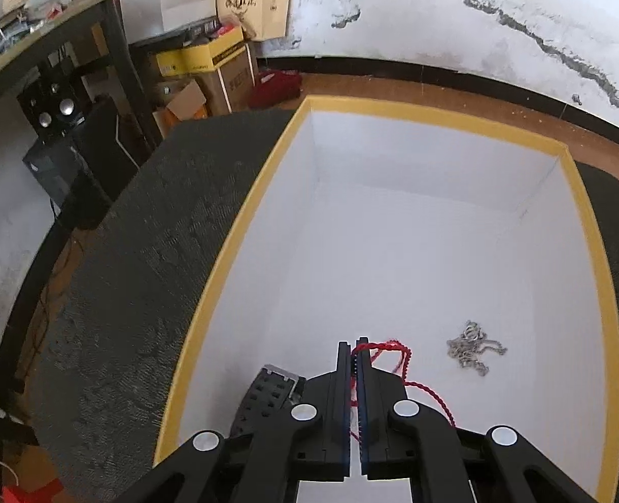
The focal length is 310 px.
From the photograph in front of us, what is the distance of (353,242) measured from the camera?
287mm

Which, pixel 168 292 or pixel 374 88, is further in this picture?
pixel 374 88

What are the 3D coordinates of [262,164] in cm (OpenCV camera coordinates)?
(-6.0, -10.8, 37.3)

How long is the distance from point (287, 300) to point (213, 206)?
152 mm

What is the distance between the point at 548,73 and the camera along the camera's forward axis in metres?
0.990

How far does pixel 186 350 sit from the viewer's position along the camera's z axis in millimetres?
141

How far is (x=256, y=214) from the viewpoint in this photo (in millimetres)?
201

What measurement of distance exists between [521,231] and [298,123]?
0.809ft

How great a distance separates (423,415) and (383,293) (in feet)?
0.623

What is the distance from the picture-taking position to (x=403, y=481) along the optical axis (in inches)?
6.78

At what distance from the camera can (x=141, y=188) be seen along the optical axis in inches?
15.03

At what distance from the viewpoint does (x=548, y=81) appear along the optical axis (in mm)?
1020

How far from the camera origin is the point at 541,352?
0.652ft

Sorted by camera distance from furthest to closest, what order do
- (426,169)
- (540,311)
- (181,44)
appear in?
(181,44) → (426,169) → (540,311)

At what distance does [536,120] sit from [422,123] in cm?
144.1

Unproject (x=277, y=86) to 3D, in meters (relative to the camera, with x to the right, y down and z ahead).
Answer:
(-0.158, -0.732, 1.243)

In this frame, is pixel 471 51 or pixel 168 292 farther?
pixel 471 51

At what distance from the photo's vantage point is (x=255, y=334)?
225mm

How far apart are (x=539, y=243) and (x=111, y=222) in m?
0.498

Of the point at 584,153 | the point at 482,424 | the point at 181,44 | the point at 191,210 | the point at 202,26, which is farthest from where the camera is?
the point at 584,153

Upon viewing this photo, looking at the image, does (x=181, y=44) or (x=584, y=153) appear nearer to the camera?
(x=181, y=44)

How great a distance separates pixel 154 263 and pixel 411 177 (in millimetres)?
283

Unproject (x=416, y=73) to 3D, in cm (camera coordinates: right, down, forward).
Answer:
(49.4, -88.7, 128.0)
